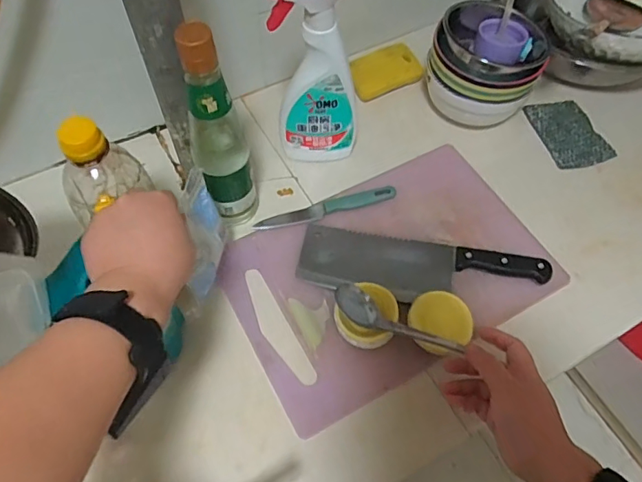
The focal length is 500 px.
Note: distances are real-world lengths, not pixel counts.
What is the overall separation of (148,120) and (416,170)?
0.380 m

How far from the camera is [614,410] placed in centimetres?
123.0

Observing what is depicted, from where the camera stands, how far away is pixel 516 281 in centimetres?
58.6

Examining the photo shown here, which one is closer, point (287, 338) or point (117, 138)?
point (287, 338)

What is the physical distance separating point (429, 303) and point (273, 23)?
0.342 m

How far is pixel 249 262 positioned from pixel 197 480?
24.1 cm

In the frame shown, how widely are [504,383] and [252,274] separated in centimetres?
30.4

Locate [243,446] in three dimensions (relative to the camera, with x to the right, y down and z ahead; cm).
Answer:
(-8.0, 21.0, 50.8)

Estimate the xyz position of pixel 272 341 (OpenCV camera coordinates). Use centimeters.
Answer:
(-5.4, 11.4, 55.9)

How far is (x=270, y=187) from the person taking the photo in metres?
0.668

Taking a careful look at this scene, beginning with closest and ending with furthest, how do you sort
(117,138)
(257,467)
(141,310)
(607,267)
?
(141,310) → (257,467) → (607,267) → (117,138)

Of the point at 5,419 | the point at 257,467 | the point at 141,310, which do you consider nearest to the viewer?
the point at 5,419

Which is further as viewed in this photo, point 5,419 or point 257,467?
point 257,467

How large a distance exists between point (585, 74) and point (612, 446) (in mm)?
1024

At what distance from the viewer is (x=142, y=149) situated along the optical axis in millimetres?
694

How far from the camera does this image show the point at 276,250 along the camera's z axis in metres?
0.608

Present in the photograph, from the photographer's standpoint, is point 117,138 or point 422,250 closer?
point 422,250

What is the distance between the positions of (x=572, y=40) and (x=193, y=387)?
68.3 centimetres

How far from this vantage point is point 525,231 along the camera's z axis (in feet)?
2.086

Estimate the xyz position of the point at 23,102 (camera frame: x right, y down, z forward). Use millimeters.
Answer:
(-348, -162, 581)

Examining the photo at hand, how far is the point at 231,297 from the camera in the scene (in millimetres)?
584

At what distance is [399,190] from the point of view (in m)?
0.657

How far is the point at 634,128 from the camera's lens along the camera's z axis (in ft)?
2.453
